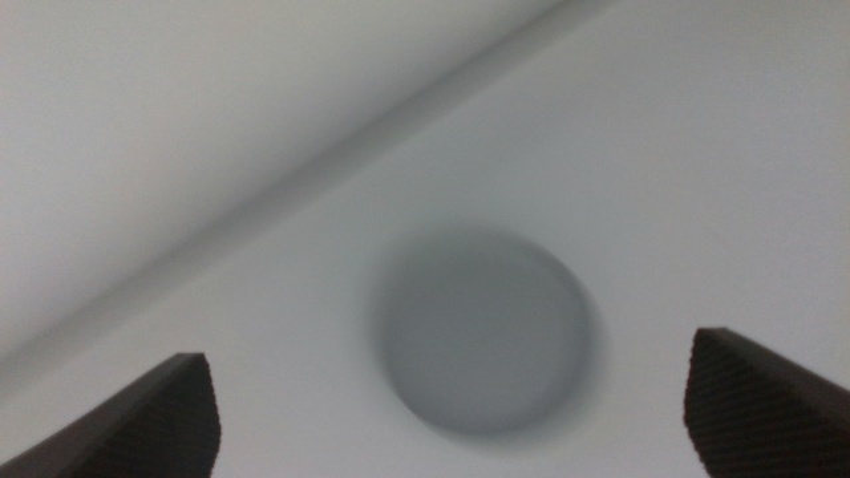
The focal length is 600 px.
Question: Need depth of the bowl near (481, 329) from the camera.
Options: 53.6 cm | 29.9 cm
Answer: 53.6 cm

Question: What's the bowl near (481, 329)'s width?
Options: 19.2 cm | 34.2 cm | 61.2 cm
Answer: 19.2 cm

